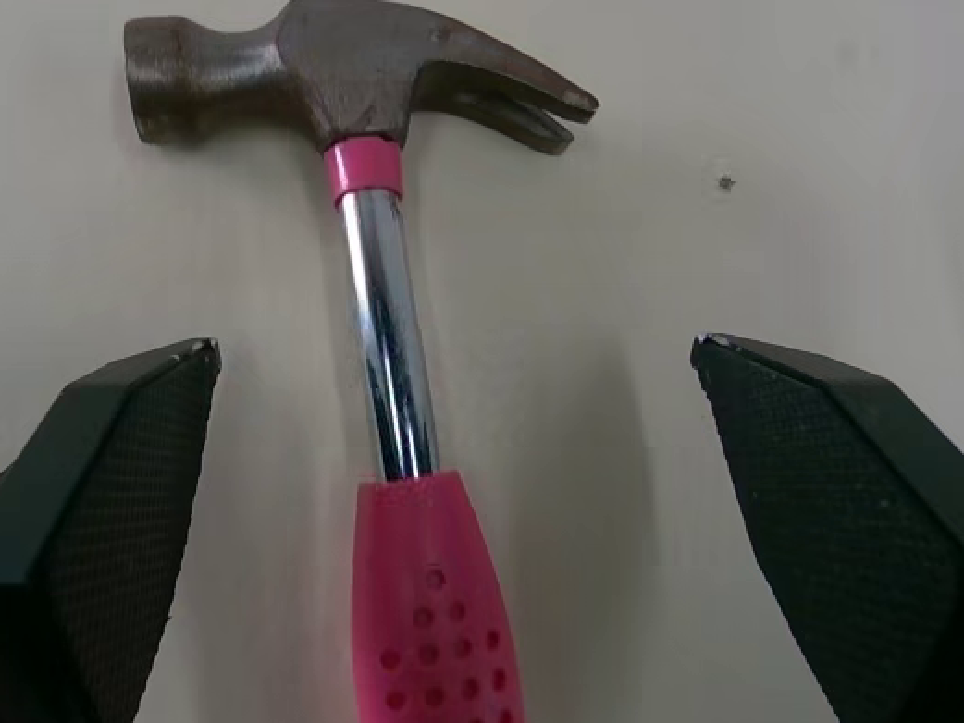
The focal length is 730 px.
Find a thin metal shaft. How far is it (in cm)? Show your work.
Location: (387, 317)
Edge pixels: (369, 191), (410, 476)
Size in the image = sqrt((410 - 369)^2 + (476 - 191)^2) = 288 px
True size ≈ 4.5 cm
Distance from the camera = focal length * true size / size in the image = 730 * 4.5 / 288 = 11.4 cm
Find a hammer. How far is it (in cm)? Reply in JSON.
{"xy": [341, 69], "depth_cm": 11.7}
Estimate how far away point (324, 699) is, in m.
0.10
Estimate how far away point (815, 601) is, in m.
0.07
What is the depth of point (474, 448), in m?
0.12
